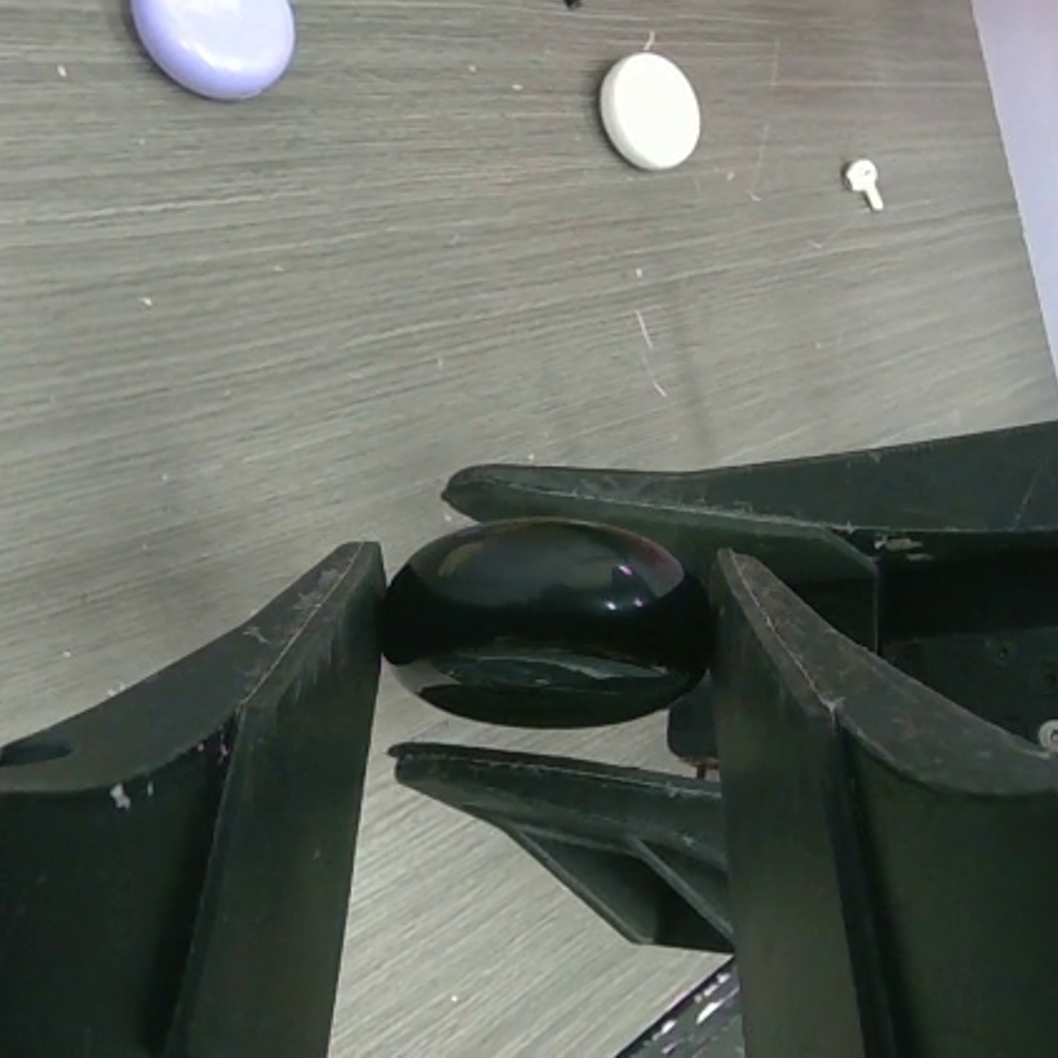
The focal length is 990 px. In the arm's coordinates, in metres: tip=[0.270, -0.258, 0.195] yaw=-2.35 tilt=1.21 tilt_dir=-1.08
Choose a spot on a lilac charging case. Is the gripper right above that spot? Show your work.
Lilac charging case: at (214, 18)
Spot straight below the gripper: (537, 572)
Error right in the image ≈ -0.012 m
Error up in the image ≈ 0.177 m
Image right, in the arm's axes = (cos(yaw), sin(yaw)) = (cos(-2.35), sin(-2.35)) = (-0.703, -0.711)
Image up, in the arm's axes = (-sin(yaw), cos(yaw)) = (0.711, -0.703)
Move = error right × image right + error up × image up = -0.012 × (-0.703, -0.711) + 0.177 × (0.711, -0.703) = (0.134, -0.116) m
Goal = tip + move = (0.270, -0.258) + (0.134, -0.116) = (0.404, -0.374) m
Length of the move = √(0.134² + (-0.116)²) = 0.177 m
Lined up (within 0.02 m)? 0.177 ≥ 0.02, so no
